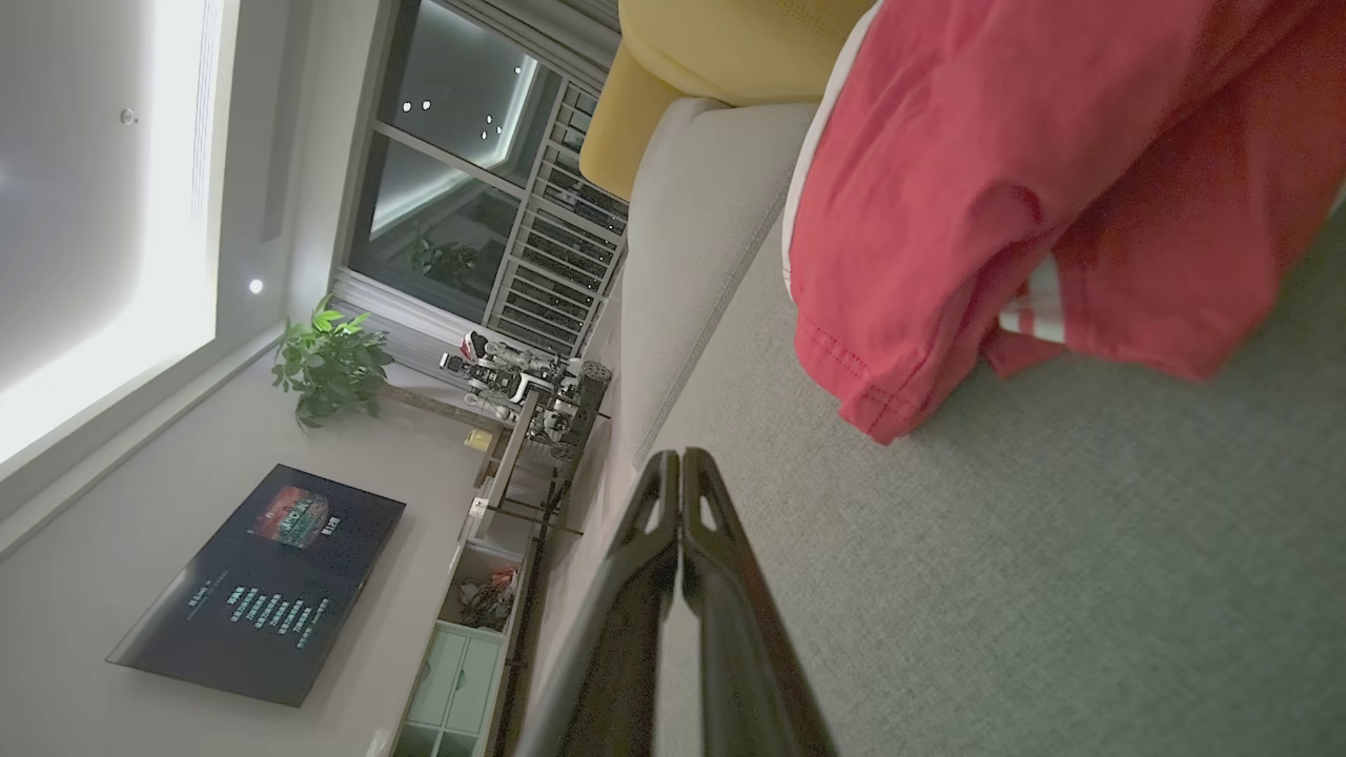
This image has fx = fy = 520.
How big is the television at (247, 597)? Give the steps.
Actual size ~ 118.6 cm
Edge pixels: (202, 685), (312, 475)
Size in pixels = sqrt((312 - 202)**2 + (685 - 475)**2) = 237 px
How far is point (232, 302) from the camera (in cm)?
318.1
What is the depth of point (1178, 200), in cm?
11.5
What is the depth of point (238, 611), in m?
2.275
